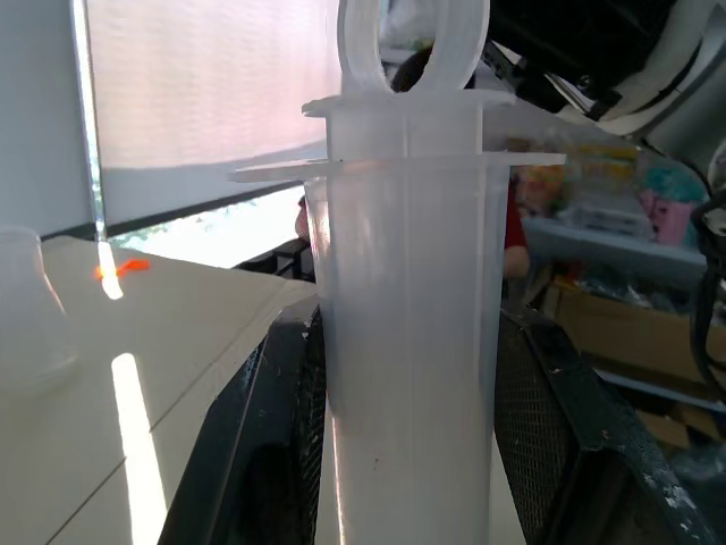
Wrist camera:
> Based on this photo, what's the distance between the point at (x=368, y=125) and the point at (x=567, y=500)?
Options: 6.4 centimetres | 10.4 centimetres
6.4 centimetres
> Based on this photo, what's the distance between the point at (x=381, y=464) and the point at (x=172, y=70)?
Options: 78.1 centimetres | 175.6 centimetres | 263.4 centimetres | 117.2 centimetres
117.2 centimetres
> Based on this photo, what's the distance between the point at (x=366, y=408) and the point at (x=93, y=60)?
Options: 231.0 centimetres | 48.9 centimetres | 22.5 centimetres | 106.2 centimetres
106.2 centimetres
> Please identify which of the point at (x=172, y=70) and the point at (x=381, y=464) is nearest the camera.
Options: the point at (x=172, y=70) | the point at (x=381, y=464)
the point at (x=381, y=464)
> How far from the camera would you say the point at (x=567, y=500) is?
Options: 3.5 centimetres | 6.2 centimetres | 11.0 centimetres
6.2 centimetres
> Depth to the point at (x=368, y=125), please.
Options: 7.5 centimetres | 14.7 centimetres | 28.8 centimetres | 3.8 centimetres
7.5 centimetres
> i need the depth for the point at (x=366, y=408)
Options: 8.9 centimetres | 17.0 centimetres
8.9 centimetres
